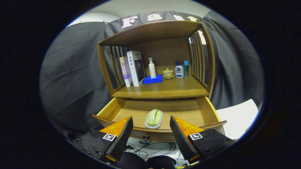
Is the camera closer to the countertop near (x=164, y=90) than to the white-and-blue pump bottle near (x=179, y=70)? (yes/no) yes
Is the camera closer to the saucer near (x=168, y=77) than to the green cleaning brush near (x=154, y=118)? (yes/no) no
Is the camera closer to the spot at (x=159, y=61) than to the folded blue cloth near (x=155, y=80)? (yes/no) no
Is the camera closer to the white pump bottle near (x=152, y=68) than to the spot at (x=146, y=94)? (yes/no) no
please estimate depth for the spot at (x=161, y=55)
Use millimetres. 584 millimetres
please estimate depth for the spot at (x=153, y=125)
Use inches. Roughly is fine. 11 inches
